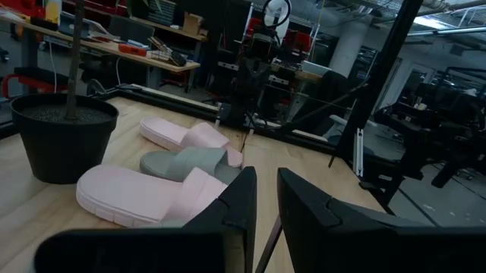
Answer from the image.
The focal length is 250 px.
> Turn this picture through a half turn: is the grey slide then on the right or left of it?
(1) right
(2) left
1
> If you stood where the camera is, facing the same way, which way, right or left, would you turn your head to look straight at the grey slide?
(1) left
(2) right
1
